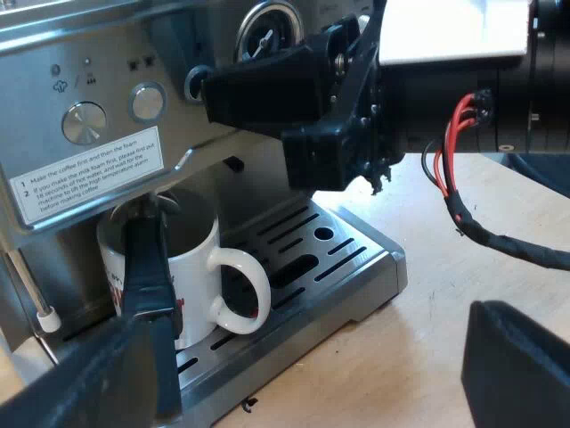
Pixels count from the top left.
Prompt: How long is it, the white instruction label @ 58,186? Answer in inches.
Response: roughly 2.6 in

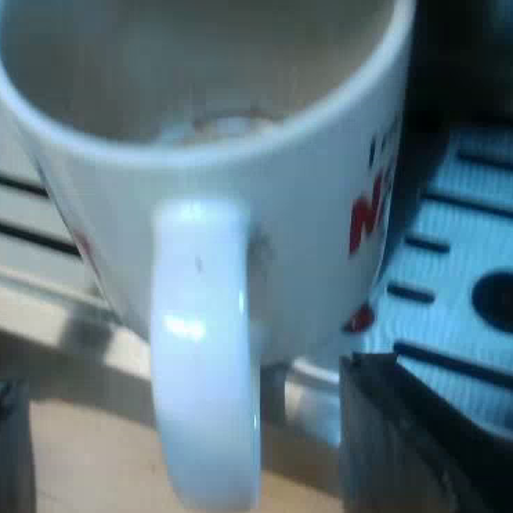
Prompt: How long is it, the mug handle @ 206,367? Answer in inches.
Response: roughly 2.2 in

